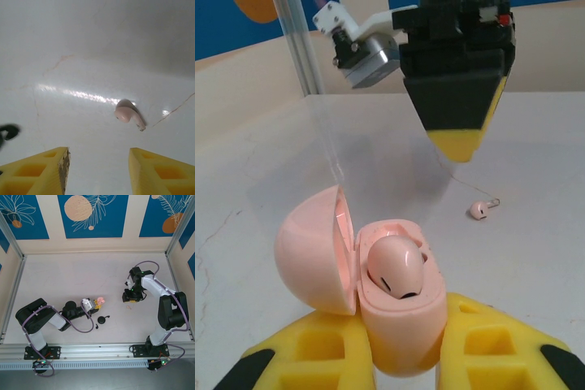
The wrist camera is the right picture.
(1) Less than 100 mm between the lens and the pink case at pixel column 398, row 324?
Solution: yep
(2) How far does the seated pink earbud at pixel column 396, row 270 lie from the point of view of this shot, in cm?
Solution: ~6.9 cm
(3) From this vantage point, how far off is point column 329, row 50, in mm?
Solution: ~725 mm
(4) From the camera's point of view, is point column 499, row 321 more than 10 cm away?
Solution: nope
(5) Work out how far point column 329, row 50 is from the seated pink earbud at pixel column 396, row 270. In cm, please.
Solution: ~75.3 cm
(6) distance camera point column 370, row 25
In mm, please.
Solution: ~217 mm
